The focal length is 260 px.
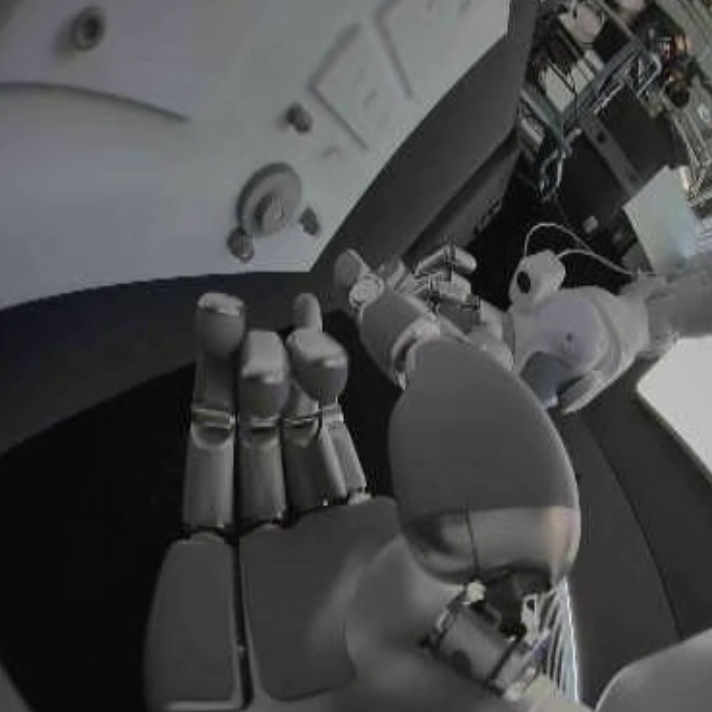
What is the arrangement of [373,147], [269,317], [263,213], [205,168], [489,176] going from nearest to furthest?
[205,168], [263,213], [373,147], [269,317], [489,176]

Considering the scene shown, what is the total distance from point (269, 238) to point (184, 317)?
111mm

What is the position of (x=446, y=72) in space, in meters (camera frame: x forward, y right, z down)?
(0.209, 0.096, -0.250)

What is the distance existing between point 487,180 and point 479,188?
4.0cm

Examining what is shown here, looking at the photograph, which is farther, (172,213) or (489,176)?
(489,176)

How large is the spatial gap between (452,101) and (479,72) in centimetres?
5.4

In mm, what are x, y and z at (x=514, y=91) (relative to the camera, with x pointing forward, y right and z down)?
(348, 303, -415)

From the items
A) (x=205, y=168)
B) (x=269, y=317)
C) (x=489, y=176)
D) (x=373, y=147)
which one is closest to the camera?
(x=205, y=168)

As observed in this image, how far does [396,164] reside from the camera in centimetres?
32.5

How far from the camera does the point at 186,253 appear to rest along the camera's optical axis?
0.180 metres

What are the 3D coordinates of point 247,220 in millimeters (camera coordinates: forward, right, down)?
(194, -89, -88)

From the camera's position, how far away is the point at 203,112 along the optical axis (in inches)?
4.34

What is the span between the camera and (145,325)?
197 mm

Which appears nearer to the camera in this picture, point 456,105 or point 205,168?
point 205,168

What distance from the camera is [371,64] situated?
6.06 inches

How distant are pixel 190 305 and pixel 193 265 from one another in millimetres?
53

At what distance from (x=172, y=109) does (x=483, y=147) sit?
25.52 inches

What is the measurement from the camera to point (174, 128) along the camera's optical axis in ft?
0.340

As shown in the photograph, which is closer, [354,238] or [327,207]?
[327,207]

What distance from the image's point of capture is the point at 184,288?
21.0 cm

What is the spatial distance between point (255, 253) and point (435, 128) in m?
0.283

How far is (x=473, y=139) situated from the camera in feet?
1.408

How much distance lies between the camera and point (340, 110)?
0.177 metres
